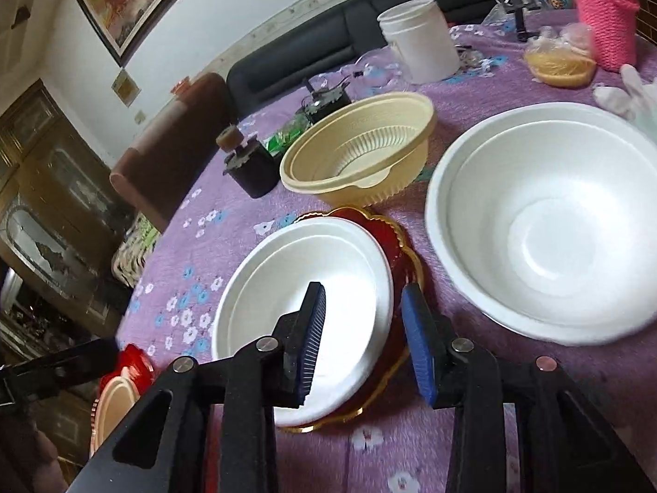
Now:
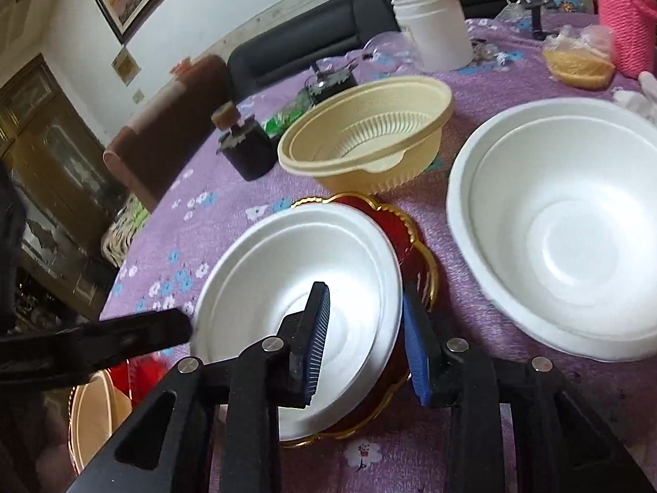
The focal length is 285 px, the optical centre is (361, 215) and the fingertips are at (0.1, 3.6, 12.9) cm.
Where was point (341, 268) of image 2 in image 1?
[341, 274]
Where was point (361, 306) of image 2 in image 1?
[359, 305]
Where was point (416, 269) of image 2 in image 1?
[405, 271]
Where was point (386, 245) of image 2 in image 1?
[379, 252]
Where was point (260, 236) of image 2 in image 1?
[269, 250]
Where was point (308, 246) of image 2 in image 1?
[312, 256]
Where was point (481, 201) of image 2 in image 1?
[460, 207]
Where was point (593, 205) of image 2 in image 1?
[570, 202]
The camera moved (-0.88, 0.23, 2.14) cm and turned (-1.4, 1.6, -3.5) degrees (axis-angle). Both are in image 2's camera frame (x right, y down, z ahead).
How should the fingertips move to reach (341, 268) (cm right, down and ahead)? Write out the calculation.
Match in image 1: (341, 274)
Lens distortion: small
With the camera's turn undone = (341, 274) rotated by (1.4, -1.6, 3.5) degrees = (330, 265)
Disparity in x = 330 - 341 = -11 px
Pixels from centre = 330 - 361 = -31 px
Depth = (focal length * move right - pixels from centre * move ahead) / disparity = (285 * (-0.88) - (-31) * 2.14) / (-11) = (-250.8 - (-66.34)) / (-11) = -184.46 / (-11) = 16.8 cm
Right of the camera = (x - centre x) * depth / focal length = (341 - 361) * 16.8 / 285 = -1.2 cm
Down from the camera = (y - centre y) * depth / focal length = (268 - 215) * 16.8 / 285 = 3.1 cm
Offset = (right, down, depth) - fingertips = (-1.2, 3.1, 16.8) - (0.1, 3.6, 12.9) = (-1.3, -0.5, 3.9) cm
Would closing now pinch that exact spot? no
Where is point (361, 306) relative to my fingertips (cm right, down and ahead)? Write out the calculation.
Match in image 1: (359, 305)
Lens distortion: small
With the camera's turn undone = (359, 305) rotated by (1.4, -1.6, 3.5) degrees = (346, 297)
Disparity in x = 346 - 361 = -15 px
Pixels from centre = 346 - 361 = -15 px
Depth = (focal length * move right - pixels from centre * move ahead) / disparity = (285 * (-0.88) - (-15) * 2.14) / (-15) = (-250.8 - (-32.1)) / (-15) = -218.7 / (-15) = 14.6 cm
Right of the camera = (x - centre x) * depth / focal length = (361 - 361) * 14.6 / 285 = 0.0 cm
Down from the camera = (y - centre y) * depth / focal length = (306 - 215) * 14.6 / 285 = 4.7 cm
Offset = (right, down, depth) - fingertips = (0.0, 4.7, 14.6) - (0.1, 3.6, 12.9) = (-0.1, 1.1, 1.7) cm
Would closing now pinch that exact spot? maybe
